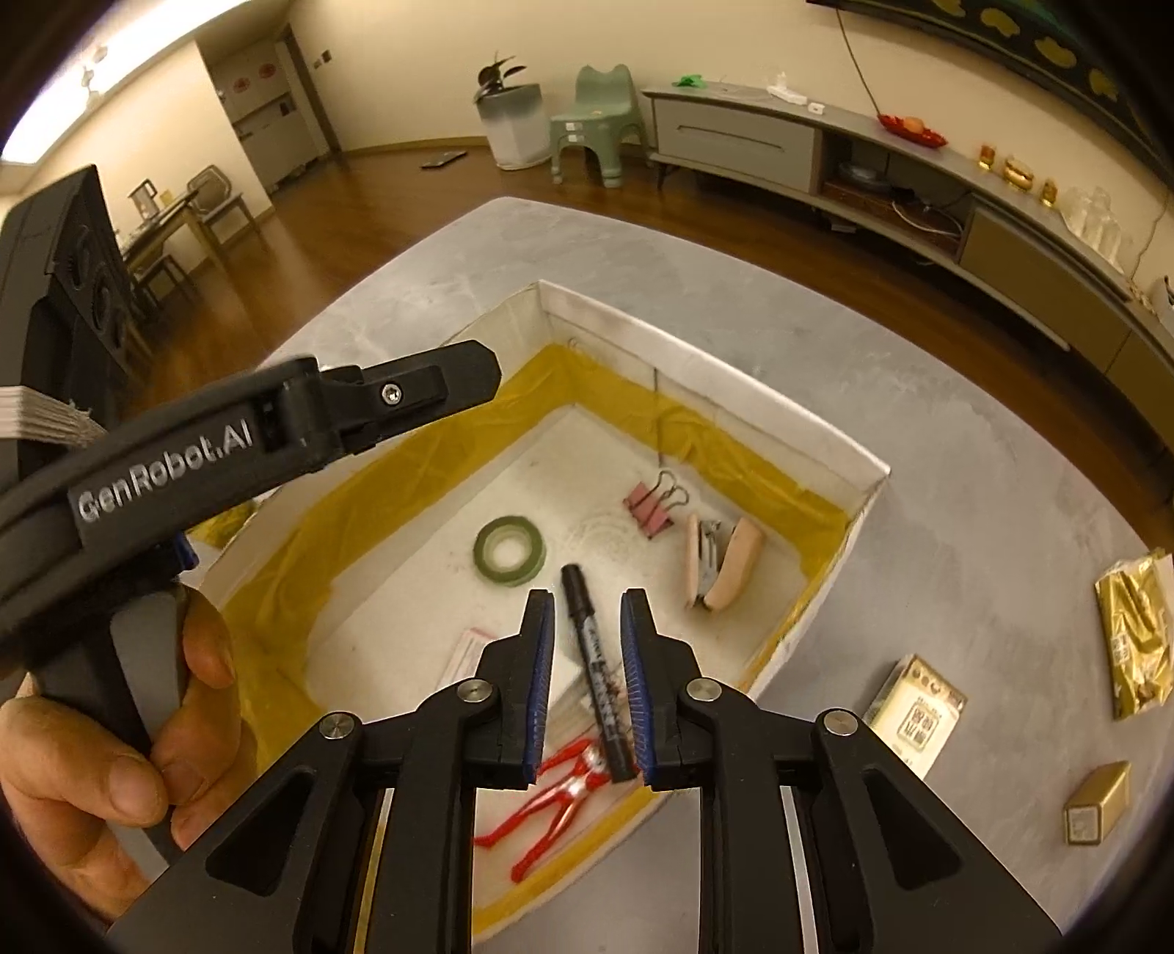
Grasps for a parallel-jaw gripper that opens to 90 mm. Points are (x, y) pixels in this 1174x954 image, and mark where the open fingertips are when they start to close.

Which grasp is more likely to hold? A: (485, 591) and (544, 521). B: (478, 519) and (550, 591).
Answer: A

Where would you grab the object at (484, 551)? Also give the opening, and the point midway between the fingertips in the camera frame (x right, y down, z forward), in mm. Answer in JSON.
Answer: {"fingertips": [[470, 583], [552, 522]], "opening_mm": 69, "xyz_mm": [-46, 44, 295]}

